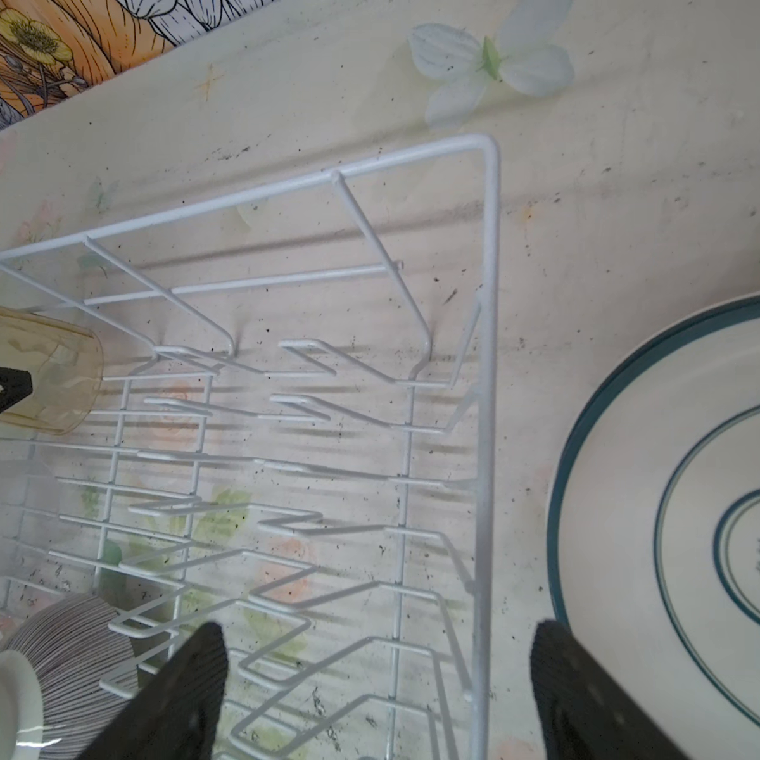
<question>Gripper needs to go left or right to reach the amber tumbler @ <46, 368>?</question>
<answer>left</answer>
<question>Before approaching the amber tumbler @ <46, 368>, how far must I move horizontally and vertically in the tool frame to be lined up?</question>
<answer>23.4 cm left, 2.8 cm down</answer>
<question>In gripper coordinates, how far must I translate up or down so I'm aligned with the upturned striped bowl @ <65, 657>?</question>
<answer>15.0 cm down</answer>
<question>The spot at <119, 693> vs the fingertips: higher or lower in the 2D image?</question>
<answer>lower</answer>
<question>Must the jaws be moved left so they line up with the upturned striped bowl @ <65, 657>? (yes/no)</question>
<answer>yes</answer>
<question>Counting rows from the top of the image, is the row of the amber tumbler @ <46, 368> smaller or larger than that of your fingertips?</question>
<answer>smaller</answer>
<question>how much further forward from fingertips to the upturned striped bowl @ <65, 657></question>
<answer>approx. 10.1 cm</answer>
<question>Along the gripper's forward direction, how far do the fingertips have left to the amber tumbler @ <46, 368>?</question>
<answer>approx. 22.3 cm</answer>
